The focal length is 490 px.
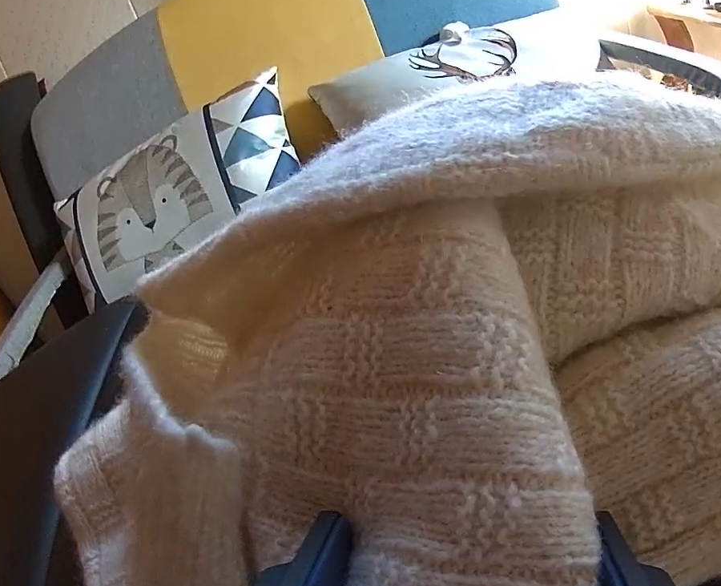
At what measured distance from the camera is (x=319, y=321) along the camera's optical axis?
0.13 metres

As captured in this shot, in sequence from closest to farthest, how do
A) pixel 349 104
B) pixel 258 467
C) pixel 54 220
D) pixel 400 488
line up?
pixel 400 488, pixel 258 467, pixel 349 104, pixel 54 220

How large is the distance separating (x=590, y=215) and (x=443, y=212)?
0.04 meters

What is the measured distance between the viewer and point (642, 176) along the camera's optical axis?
0.11m

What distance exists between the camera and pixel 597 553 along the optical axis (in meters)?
0.07

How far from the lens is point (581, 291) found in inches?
4.38

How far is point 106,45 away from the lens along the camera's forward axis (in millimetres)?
875

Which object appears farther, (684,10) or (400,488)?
(684,10)

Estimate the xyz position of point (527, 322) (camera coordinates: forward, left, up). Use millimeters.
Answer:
(104, -36, -6)

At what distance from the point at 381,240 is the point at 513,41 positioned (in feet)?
2.65

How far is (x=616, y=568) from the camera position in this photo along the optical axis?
0.07m

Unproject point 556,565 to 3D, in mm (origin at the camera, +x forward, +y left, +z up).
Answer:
(74, -35, -49)

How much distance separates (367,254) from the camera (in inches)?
4.87

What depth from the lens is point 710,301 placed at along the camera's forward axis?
0.348 ft

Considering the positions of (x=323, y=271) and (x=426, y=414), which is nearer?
(x=426, y=414)

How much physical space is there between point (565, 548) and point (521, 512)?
0.01 m

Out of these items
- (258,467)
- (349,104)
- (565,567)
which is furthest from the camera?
(349,104)

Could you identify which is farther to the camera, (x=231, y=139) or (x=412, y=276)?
(x=231, y=139)

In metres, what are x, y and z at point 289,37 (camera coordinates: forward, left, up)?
(0.853, 0.154, 0.492)

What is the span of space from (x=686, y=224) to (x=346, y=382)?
9.8 cm

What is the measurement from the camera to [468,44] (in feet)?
2.53

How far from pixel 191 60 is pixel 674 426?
1.01 meters

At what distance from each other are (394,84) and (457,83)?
0.10m
